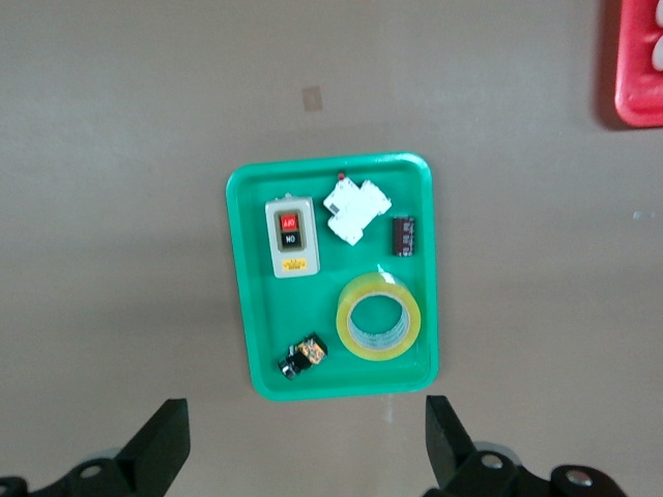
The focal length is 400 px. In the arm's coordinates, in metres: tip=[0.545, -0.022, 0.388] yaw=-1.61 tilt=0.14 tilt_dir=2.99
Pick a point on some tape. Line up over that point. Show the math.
Tape: pixel (385, 346)
Spot straight below the gripper: (331, 233)
Gap right in the image ≈ 0.072 m
Gap up in the image ≈ -0.148 m
Image right, in the arm's axes = (cos(yaw), sin(yaw)) = (cos(-1.61), sin(-1.61)) = (-0.039, -0.999)
Image up, in the arm's axes = (-sin(yaw), cos(yaw)) = (0.999, -0.039)
Move = gap right · image right + gap up · image up = 0.072 · (-0.039, -0.999) + (-0.148) · (0.999, -0.039) = (-0.151, -0.066) m
New position = tip + move = (0.545, -0.022) + (-0.151, -0.066) = (0.394, -0.088) m
Length of the move = √((-0.151)² + (-0.066)²) = 0.165 m
Already lined up (within 0.02 m)? 0.165 ≥ 0.02, so no
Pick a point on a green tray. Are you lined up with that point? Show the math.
Green tray: pixel (286, 310)
Spot straight below the gripper: (331, 233)
Gap right in the image ≈ -0.066 m
Gap up in the image ≈ -0.111 m
Image right, in the arm's axes = (cos(yaw), sin(yaw)) = (cos(-1.61), sin(-1.61)) = (-0.039, -0.999)
Image up, in the arm's axes = (-sin(yaw), cos(yaw)) = (0.999, -0.039)
Move = gap right · image right + gap up · image up = -0.066 · (-0.039, -0.999) + (-0.111) · (0.999, -0.039) = (-0.108, 0.070) m
New position = tip + move = (0.545, -0.022) + (-0.108, 0.070) = (0.437, 0.048) m
Length of the move = √((-0.108)² + 0.070²) = 0.129 m
Lined up (within 0.02 m)? 0.129 ≥ 0.02, so no
